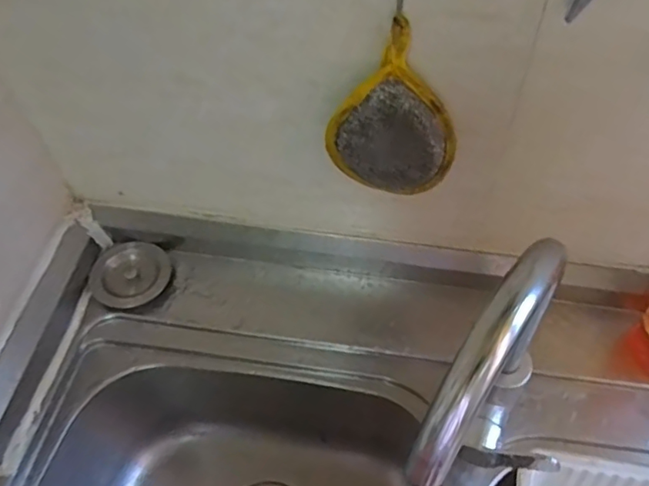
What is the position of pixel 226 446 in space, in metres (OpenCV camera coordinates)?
(-0.121, 0.258, 0.728)

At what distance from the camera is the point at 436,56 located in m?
0.433

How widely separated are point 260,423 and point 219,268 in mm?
213

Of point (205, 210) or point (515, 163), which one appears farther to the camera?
point (205, 210)

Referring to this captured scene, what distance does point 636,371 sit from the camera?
569 mm

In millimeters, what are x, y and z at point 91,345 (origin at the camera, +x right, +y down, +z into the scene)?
(-242, 110, 631)

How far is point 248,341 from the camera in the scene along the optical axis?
0.637 meters

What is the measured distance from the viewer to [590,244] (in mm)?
563

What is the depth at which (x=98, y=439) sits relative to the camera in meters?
0.645

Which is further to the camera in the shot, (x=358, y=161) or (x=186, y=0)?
(x=358, y=161)

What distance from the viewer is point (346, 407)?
2.354ft

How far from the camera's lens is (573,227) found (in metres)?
0.550

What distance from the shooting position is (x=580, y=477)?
531 mm

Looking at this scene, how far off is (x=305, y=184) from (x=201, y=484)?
1.321ft

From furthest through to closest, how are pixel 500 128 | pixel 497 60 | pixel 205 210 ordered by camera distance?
1. pixel 205 210
2. pixel 500 128
3. pixel 497 60

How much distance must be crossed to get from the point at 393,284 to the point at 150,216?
280 millimetres

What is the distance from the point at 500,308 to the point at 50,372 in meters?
0.493

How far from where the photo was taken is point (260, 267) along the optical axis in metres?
0.672

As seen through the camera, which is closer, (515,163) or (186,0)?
(186,0)

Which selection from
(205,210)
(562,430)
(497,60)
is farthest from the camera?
(205,210)

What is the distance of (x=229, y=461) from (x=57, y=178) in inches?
15.11

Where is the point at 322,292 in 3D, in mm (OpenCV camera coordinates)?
(0, 58, 658)

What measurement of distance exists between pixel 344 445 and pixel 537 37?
521 millimetres
